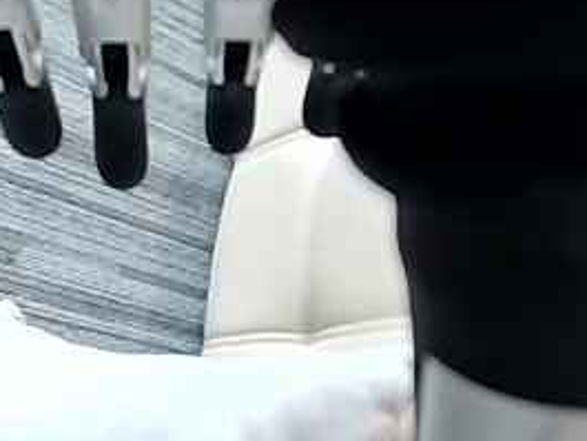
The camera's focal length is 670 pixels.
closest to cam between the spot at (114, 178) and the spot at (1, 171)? spot at (114, 178)
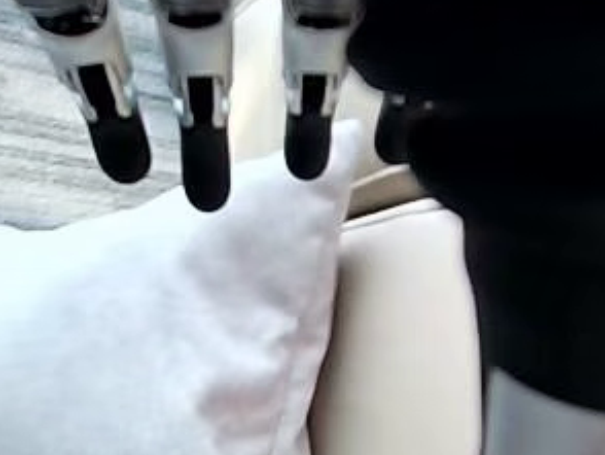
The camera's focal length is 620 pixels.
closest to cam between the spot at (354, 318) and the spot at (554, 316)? spot at (554, 316)
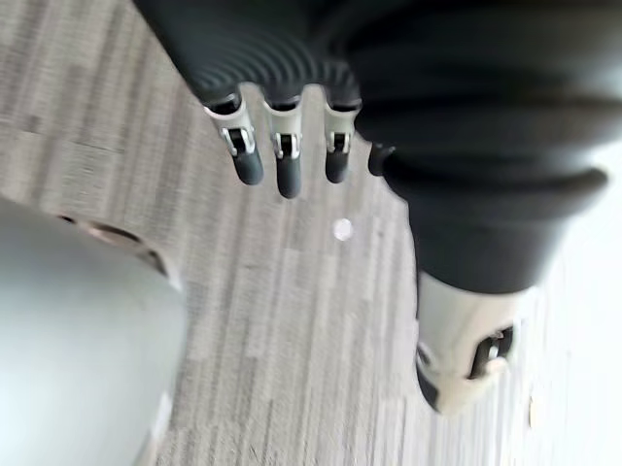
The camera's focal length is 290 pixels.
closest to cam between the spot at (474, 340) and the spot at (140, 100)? spot at (474, 340)
